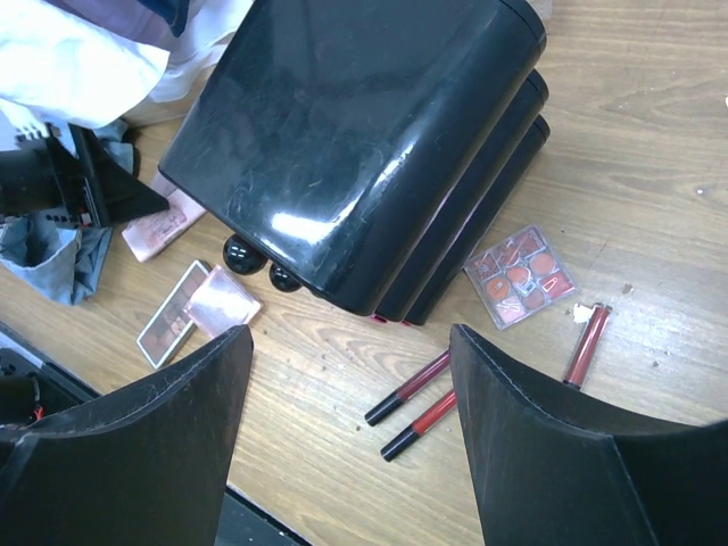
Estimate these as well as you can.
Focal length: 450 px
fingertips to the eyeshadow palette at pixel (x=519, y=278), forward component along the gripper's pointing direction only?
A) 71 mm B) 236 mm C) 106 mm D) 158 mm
D
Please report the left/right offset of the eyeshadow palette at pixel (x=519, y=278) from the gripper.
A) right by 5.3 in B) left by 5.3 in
A
